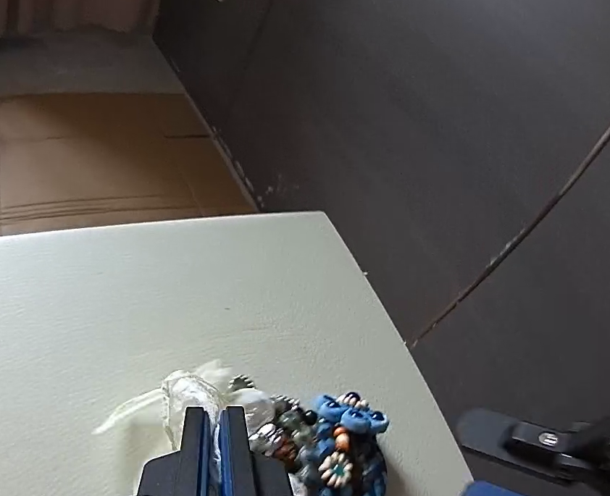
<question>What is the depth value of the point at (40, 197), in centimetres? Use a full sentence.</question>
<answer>In camera coordinates, the point at (40, 197) has a depth of 78.6 cm.</answer>
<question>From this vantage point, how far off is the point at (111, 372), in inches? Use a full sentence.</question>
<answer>From the viewpoint of this photo, the point at (111, 372) is 7.3 in away.</answer>
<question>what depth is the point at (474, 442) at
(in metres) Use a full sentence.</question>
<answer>The point at (474, 442) is at a depth of 0.149 m.</answer>
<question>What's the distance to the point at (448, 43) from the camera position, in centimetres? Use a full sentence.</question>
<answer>From the viewpoint of this photo, the point at (448, 43) is 60.0 cm away.</answer>
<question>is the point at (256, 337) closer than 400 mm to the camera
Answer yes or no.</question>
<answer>Yes</answer>
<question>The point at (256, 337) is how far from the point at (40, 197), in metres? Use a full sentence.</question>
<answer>The point at (40, 197) and the point at (256, 337) are 0.763 m apart.</answer>
